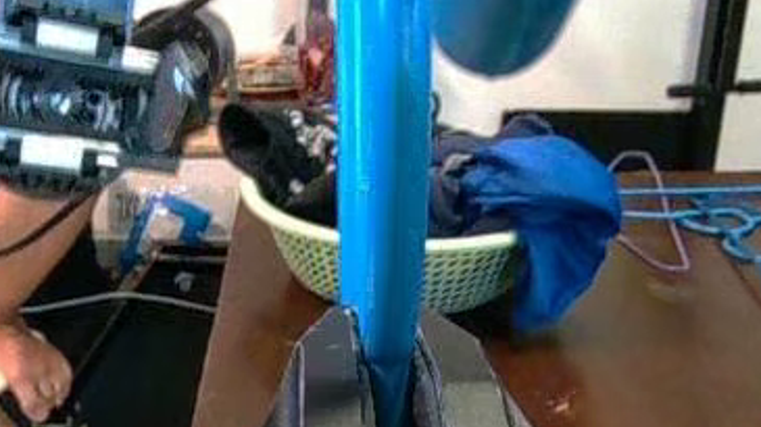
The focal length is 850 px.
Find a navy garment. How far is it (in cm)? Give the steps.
Position in the image: (543, 188)
Edges: (502, 140), (585, 290)
Span in pixels = sqrt((585 - 502)^2 + (290 - 140)^2) = 171 px
Physical span: about 13.0 cm
Distance = focal length * physical span / span in pixels = 850 * 13.0 / 171 = 64.6 cm
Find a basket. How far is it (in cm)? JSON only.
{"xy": [468, 271], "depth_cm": 62.2}
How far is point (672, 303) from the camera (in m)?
0.65
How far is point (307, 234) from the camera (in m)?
0.63
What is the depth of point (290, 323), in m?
0.62
